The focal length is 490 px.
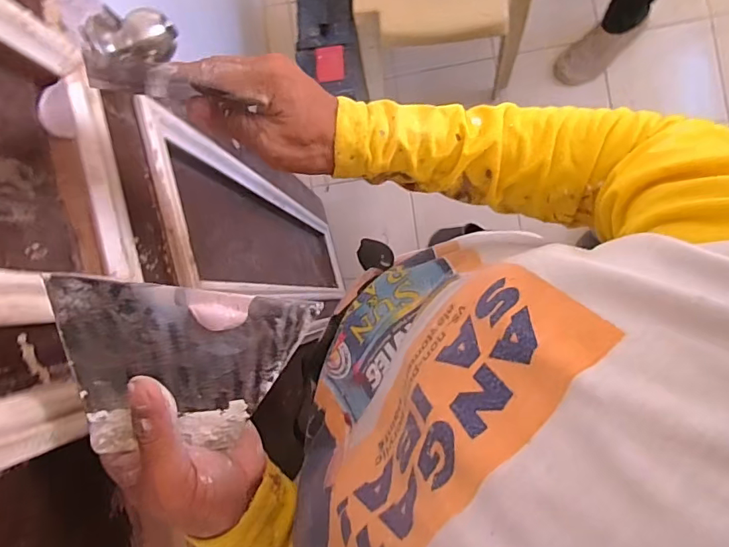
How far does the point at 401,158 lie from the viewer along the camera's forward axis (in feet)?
1.132

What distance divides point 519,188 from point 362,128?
0.406 feet

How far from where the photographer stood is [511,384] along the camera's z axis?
0.727ft

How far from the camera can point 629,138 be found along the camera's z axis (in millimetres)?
329

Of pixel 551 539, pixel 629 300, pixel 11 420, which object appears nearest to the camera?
pixel 551 539

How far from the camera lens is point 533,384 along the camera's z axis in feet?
0.696

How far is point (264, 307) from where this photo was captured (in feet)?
0.925

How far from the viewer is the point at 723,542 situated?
0.144 meters

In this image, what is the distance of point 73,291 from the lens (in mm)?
230

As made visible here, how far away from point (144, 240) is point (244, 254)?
0.317 meters

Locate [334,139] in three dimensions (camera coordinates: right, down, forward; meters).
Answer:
(-0.022, -0.094, 0.337)

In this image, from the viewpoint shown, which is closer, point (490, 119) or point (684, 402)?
point (684, 402)

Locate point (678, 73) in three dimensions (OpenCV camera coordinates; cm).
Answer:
(99.5, -63.8, 156.4)

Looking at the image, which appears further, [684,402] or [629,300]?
[629,300]

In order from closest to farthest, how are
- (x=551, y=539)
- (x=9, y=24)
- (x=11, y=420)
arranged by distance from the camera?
(x=551, y=539) → (x=11, y=420) → (x=9, y=24)

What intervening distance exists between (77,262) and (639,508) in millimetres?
384

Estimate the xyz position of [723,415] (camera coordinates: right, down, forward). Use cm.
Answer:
(11.4, 4.5, 15.8)

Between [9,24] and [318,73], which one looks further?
[318,73]

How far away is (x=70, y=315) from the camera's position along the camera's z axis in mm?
234

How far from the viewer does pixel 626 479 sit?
0.541ft

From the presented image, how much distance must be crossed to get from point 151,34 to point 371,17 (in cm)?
82.6

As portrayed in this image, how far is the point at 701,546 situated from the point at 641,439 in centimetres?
3.3

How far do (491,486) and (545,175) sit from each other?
0.746ft
